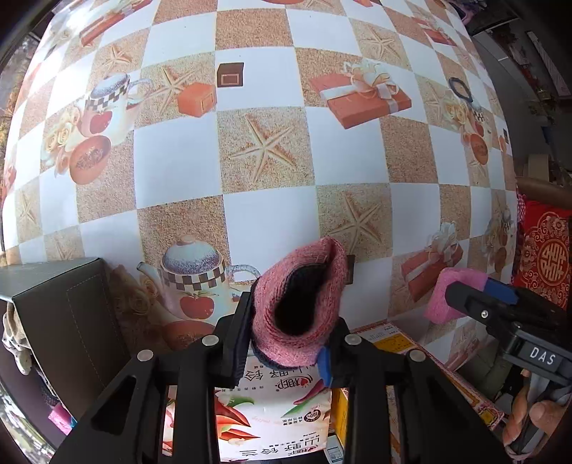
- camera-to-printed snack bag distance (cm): 11.0
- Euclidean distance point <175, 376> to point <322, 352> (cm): 5.8
